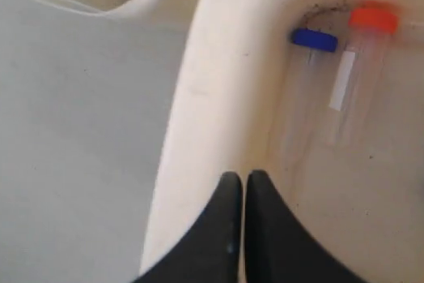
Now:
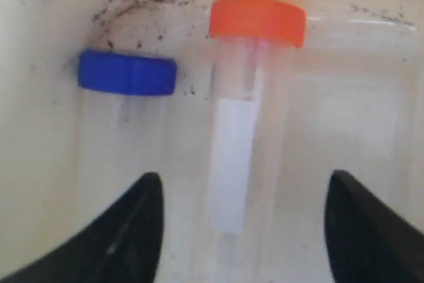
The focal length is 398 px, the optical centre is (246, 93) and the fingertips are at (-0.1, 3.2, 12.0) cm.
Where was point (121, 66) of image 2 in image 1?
[314, 35]
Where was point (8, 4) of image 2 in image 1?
[278, 7]
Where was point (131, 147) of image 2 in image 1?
[312, 73]
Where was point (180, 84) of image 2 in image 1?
[337, 49]
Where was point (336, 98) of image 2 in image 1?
[420, 65]
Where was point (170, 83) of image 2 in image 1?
[333, 47]
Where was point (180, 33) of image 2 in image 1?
[341, 25]
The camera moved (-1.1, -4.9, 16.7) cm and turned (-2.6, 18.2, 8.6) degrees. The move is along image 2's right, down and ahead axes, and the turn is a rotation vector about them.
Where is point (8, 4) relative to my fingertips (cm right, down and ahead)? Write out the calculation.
Match in image 1: (278, 7)
Lens distortion: small
Corrected for the turn = (278, 7) rotated by (2.6, -18.2, -8.6) degrees = (134, -9)
Shift in x = 134 - 8 = 126 px
Pixels from centre = 134 - 246 = -112 px
Depth = (focal length · move right - pixels from centre · move ahead) / shift = (398 · (-1.1) - (-112) · 16.7) / 126 = (-437.8 - (-1870.4)) / 126 = 1432.6 / 126 = 11.4 cm
Right of the camera = (x - centre x) · depth / focal length = (8 - 246) · 11.4 / 398 = -6.8 cm
Down from the camera = (y - centre y) · depth / focal length = (4 - 93) · 11.4 / 398 = -2.5 cm
Offset = (right, down, depth) - fingertips = (-6.8, -2.5, 11.4) - (-0.1, 3.2, 12.0) = (-6.7, -5.7, -0.6) cm
Between the fingers? no
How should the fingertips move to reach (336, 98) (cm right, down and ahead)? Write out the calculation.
Match in image 1: (420, 65)
Lens distortion: small
Corrected for the turn = (420, 65) rotated by (2.6, -18.2, -8.6) degrees = (278, 35)
Shift in y = 35 - 98 = -63 px
Pixels from centre = 35 - 93 = -58 px
Depth = (focal length · move down - pixels from centre · move ahead) / shift = (398 · (-4.9) - (-58) · 16.7) / (-63) = (-1950.2 - (-968.6)) / (-63) = -981.6 / (-63) = 15.6 cm
Right of the camera = (x - centre x) · depth / focal length = (336 - 246) · 15.6 / 398 = 3.5 cm
Down from the camera = (y - centre y) · depth / focal length = (98 - 93) · 15.6 / 398 = 0.2 cm
Offset = (right, down, depth) - fingertips = (3.5, 0.2, 15.6) - (-0.1, 3.2, 12.0) = (3.6, -3.0, 3.6) cm
Between the fingers? no
